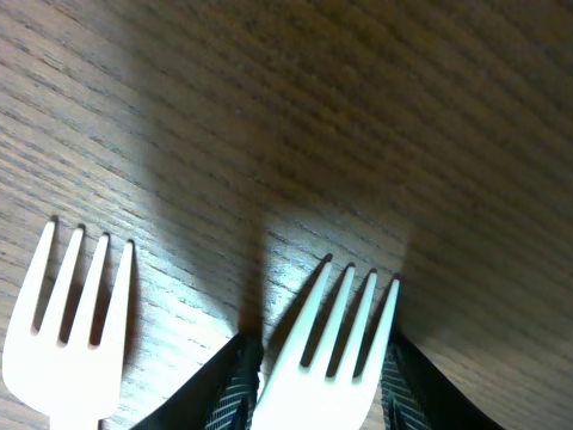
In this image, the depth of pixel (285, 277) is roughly 8.6 centimetres.
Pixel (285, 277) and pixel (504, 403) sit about 7.4 centimetres from each other.
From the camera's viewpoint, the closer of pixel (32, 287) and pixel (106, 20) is pixel (106, 20).
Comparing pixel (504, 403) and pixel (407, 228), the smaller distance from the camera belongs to pixel (407, 228).
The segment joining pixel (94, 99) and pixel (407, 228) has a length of 6.4 centimetres.
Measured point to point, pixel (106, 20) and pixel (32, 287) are 5.9 centimetres apart.
